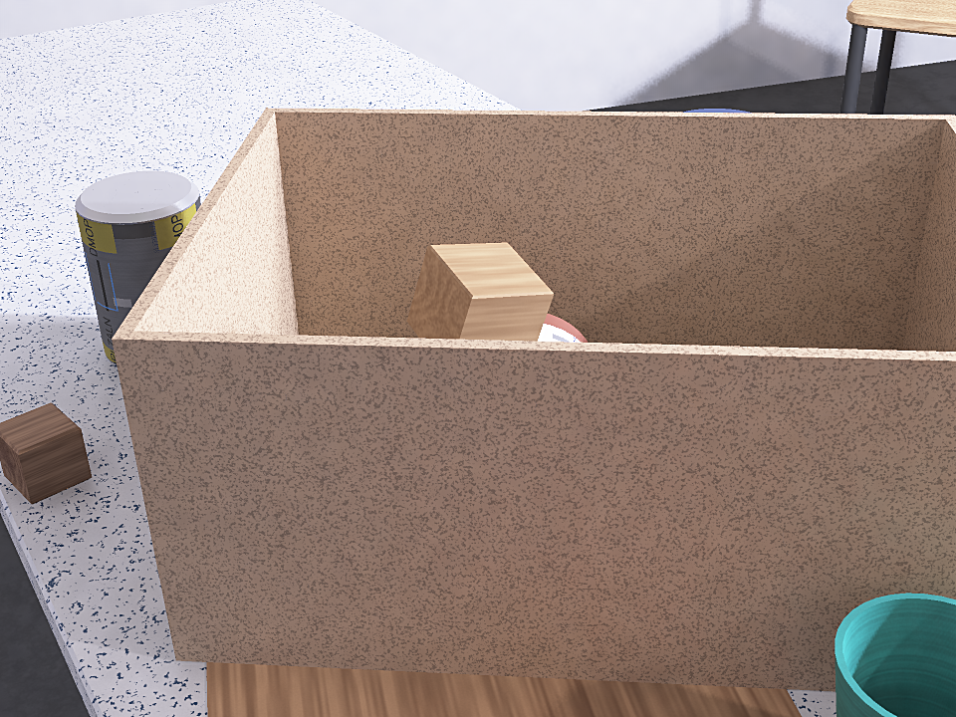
With the spot at (671, 361) set to zero depth, the spot at (585, 186) sits at 23.8 cm.
Seen from the camera, of the spot at (40, 492) and the block at (478, 295) the further one is the spot at (40, 492).
Seen from the camera, the spot at (545, 61) lies at a depth of 296.8 cm.
The camera sees the spot at (689, 663) at a depth of 53.1 cm.
The spot at (773, 658) is at a depth of 52.6 cm.
The estimated depth of the spot at (679, 490) from the camera is 48.3 cm.
The real-world distance between the spot at (545, 61) and the block at (478, 295) is approximately 251.3 cm.
The distance separating the spot at (773, 658) and the spot at (689, 663) is roughly 3.6 cm.
